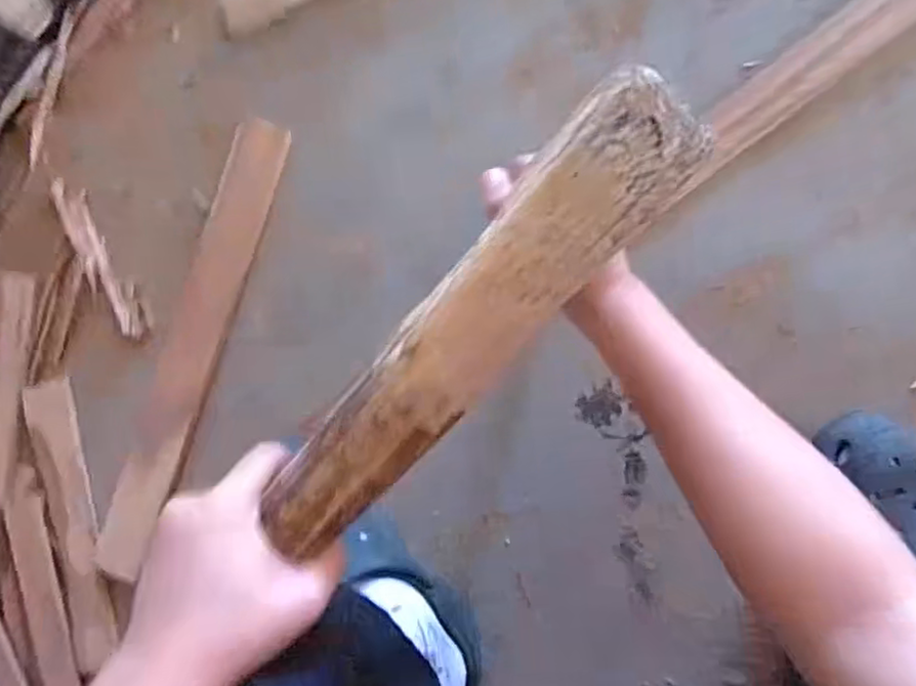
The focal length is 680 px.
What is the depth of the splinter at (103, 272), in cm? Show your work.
Endpoints: (53, 180), (142, 339)
Actual span ~ 16.4 cm
Span in pixels = sqrt((142 - 53)**2 + (339 - 180)**2) = 182 px
Depth = focal length * actual span / span in pixels = 680 * 16.4 / 182 = 61.3 cm
